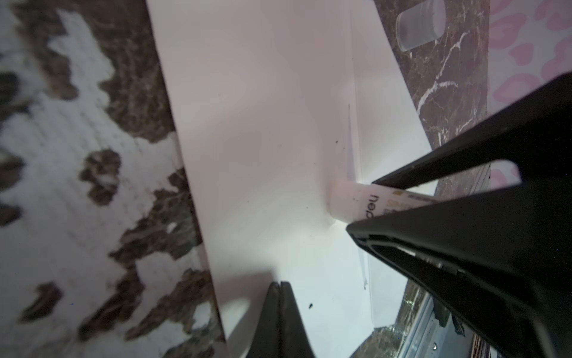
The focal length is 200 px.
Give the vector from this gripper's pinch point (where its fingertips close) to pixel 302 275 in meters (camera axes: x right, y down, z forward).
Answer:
(0.014, -0.002, 0.014)

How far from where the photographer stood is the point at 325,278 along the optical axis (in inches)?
4.68

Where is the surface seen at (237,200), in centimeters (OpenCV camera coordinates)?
(-1.7, 0.8, 8.2)

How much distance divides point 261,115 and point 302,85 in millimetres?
29

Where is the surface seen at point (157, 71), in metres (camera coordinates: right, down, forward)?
(-0.038, -0.031, 0.063)

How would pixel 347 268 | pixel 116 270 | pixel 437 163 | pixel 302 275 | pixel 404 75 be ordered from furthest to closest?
pixel 404 75, pixel 347 268, pixel 302 275, pixel 437 163, pixel 116 270

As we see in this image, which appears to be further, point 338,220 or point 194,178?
point 338,220

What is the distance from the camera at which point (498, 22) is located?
38.8 centimetres

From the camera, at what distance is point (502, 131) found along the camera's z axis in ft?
0.202

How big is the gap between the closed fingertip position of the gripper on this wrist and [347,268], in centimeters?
6.0

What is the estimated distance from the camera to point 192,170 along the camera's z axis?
0.071 metres

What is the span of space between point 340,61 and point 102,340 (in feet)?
0.490

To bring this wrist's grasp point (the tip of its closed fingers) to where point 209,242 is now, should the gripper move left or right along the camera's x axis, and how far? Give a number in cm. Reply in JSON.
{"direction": "left", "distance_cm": 2.6}

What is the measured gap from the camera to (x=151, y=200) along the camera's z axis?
0.211ft

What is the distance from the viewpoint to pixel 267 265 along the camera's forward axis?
9.3 centimetres

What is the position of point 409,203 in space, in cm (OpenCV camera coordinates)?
(5.7, 1.0, 8.7)

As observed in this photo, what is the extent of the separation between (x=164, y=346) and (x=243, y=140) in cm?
7.5

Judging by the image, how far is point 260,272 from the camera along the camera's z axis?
0.091m

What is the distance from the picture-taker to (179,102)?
0.219ft

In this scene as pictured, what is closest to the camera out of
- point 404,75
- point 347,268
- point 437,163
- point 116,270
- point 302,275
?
point 116,270

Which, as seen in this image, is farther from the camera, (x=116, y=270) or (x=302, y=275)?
(x=302, y=275)

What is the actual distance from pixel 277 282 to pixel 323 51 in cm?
11.2

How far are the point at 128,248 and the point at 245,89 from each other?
0.214 ft

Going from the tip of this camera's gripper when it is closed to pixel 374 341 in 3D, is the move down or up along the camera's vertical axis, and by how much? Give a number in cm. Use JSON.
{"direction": "down", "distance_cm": 8.0}

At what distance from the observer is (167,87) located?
0.211 feet

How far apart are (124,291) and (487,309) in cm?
12.0
